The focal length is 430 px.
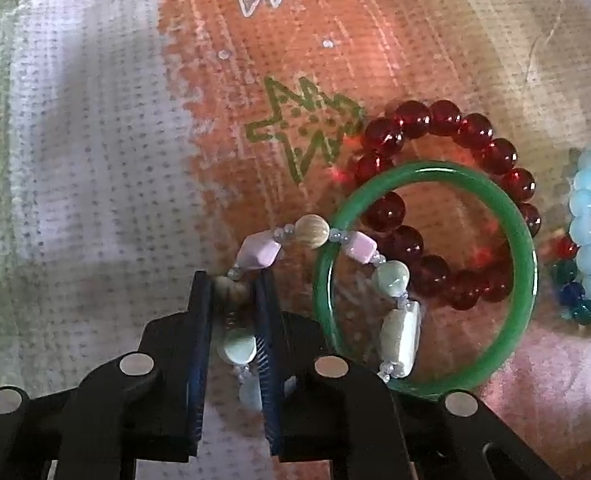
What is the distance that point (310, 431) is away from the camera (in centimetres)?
7.2

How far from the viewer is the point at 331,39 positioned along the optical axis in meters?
0.148

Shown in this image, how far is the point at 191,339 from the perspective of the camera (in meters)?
0.091

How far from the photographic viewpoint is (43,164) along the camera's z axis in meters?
0.125

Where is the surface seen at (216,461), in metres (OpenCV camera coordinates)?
(-0.021, 0.067, 0.114)

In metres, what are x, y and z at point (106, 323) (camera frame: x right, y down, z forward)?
(-0.056, 0.027, 0.118)

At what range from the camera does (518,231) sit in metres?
0.125

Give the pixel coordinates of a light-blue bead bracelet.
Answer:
(585,204)

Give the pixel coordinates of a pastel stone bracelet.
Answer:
[399,332]

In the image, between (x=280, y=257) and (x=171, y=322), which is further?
(x=280, y=257)

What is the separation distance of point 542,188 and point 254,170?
0.361 feet

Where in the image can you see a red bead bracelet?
(446,121)

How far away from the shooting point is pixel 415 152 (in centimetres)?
14.1

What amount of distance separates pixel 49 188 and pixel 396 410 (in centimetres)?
12.2

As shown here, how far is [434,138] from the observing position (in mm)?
143

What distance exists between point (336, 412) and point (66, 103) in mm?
133

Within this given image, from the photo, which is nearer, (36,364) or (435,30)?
(36,364)

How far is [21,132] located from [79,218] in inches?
1.68

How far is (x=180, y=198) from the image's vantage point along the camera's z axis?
12.8 cm

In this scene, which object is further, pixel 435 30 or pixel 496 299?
pixel 435 30

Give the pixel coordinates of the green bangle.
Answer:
(520, 239)
